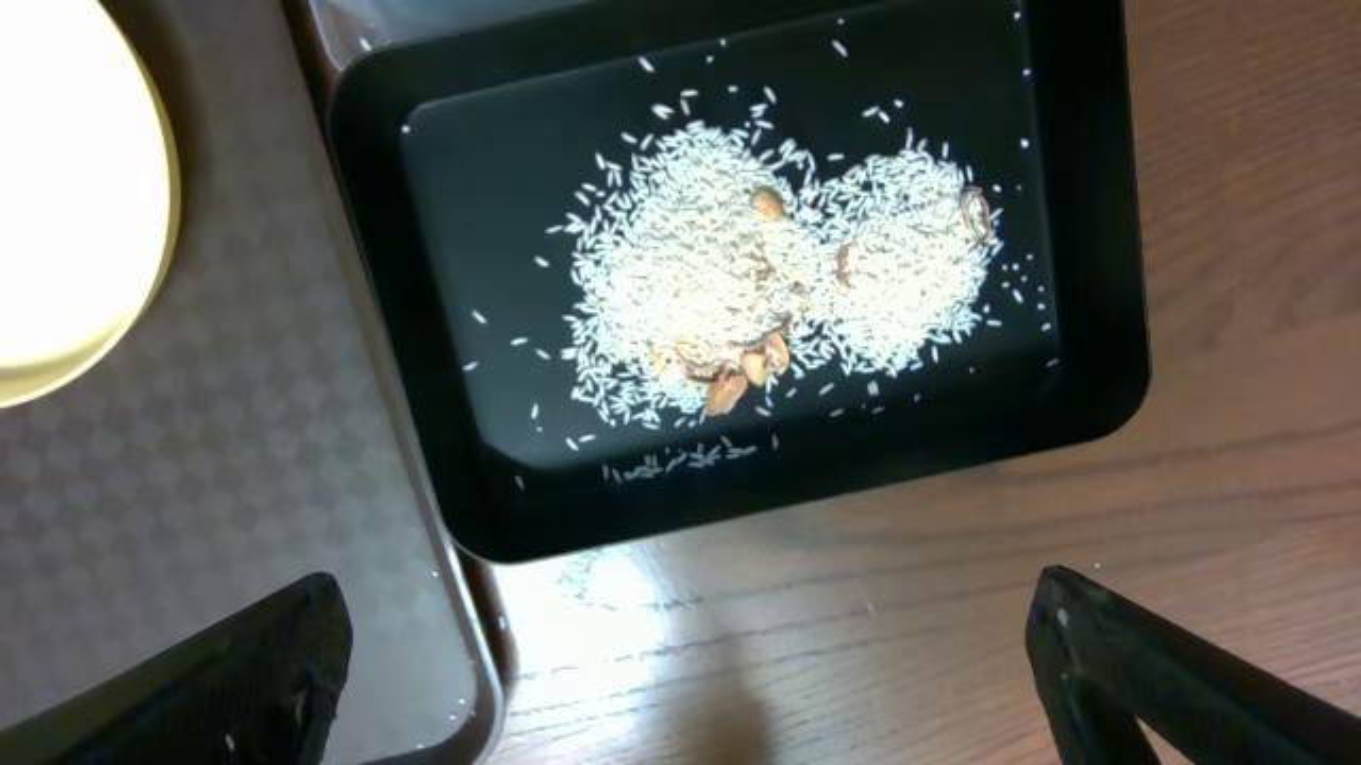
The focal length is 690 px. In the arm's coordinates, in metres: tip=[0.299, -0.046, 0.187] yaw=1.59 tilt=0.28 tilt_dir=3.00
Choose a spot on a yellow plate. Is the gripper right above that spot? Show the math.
Yellow plate: at (88, 141)
Going straight down, the gripper lands at: (654, 391)
Error right in the picture: about -0.215 m
Error up in the picture: about 0.097 m
Picture right, in the arm's axes = (cos(yaw), sin(yaw)) = (cos(1.59), sin(1.59)) = (-0.019, 1.000)
Picture up, in the arm's axes = (-sin(yaw), cos(yaw)) = (-1.000, -0.019)
Move = error right * picture right + error up * picture up = -0.215 * (-0.019, 1.000) + 0.097 * (-1.000, -0.019) = (-0.093, -0.217) m
New position = tip + move = (0.299, -0.046) + (-0.093, -0.217) = (0.206, -0.263) m
Length of the move = sqrt((-0.093)^2 + (-0.217)^2) = 0.236 m
Lined up (within 0.02 m)? 0.236 >= 0.02, so no
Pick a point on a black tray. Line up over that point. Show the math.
Black tray: at (475, 117)
Going straight down, the gripper lands at: (654, 391)
Error right in the picture: about -0.069 m
Error up in the picture: about 0.108 m
Picture right, in the arm's axes = (cos(yaw), sin(yaw)) = (cos(1.59), sin(1.59)) = (-0.019, 1.000)
Picture up, in the arm's axes = (-sin(yaw), cos(yaw)) = (-1.000, -0.019)
Move = error right * picture right + error up * picture up = -0.069 * (-0.019, 1.000) + 0.108 * (-1.000, -0.019) = (-0.107, -0.071) m
New position = tip + move = (0.299, -0.046) + (-0.107, -0.071) = (0.192, -0.117) m
Length of the move = sqrt((-0.107)^2 + (-0.071)^2) = 0.128 m
Lined up before the move (within 0.02 m)? 0.128 >= 0.02, so no
